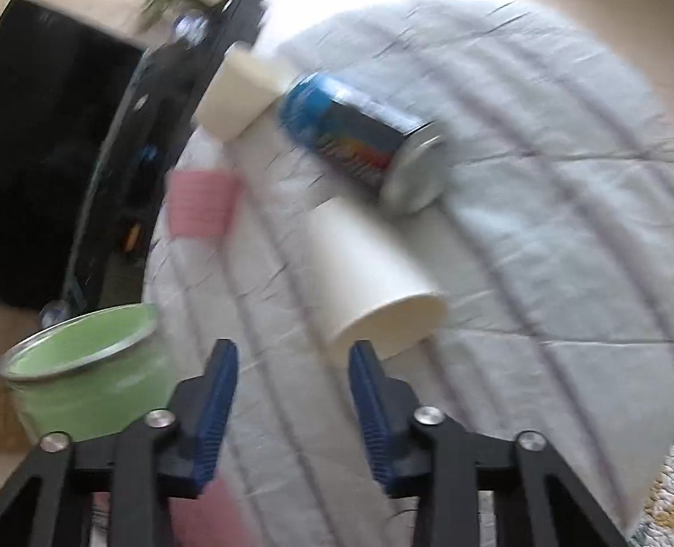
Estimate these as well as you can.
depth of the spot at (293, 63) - 0.331 m
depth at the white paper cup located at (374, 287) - 0.174 m
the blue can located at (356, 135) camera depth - 0.198 m
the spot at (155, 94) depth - 1.357 m
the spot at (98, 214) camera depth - 1.407 m
